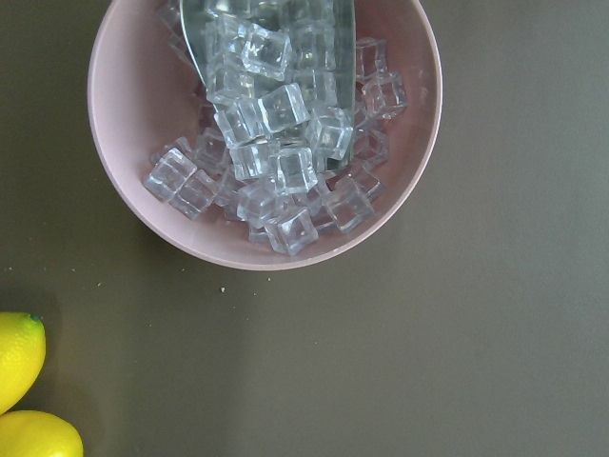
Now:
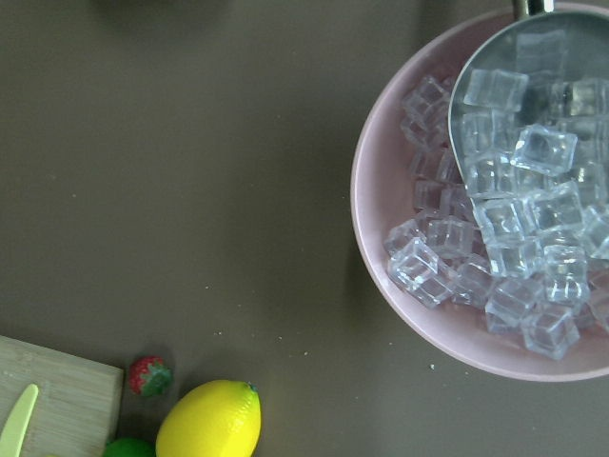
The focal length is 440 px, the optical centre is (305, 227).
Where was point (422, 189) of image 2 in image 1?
[201, 113]
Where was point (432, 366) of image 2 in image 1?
[223, 289]
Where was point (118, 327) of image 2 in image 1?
out of view
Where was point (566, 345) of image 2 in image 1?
[304, 243]
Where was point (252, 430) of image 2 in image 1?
[30, 358]
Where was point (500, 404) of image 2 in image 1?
[286, 321]
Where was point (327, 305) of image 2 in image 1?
[121, 234]
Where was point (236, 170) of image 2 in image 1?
[24, 98]
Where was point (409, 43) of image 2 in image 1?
out of view
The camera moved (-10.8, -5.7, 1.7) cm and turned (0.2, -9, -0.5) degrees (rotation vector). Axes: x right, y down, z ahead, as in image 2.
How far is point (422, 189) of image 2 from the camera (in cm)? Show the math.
Match in image 1: (201, 113)
Lens distortion: small
Corrected for the turn = (201, 113) rotated by (-0.2, 9, 0.5) degrees = (273, 117)
Shift in x = 273 − 422 = -149 px
Pixels from centre = 273 − 305 = -32 px
Depth = (focal length × move right − pixels from centre × move ahead) ÷ shift = (440 × (-10.8) − (-32) × 1.7) ÷ (-149) = (-4752 − (-54.4)) ÷ (-149) = -4697.6 ÷ (-149) = 31.5 cm
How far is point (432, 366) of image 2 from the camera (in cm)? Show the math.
Match in image 1: (223, 289)
Lens distortion: small
Corrected for the turn = (223, 289) rotated by (-0.2, 9, 0.5) degrees = (292, 289)
Shift in x = 292 − 432 = -140 px
Pixels from centre = 292 − 305 = -13 px
Depth = (focal length × move right − pixels from centre × move ahead) ÷ shift = (440 × (-10.8) − (-13) × 1.7) ÷ (-140) = (-4752 − (-22.1)) ÷ (-140) = -4729.9 ÷ (-140) = 33.8 cm
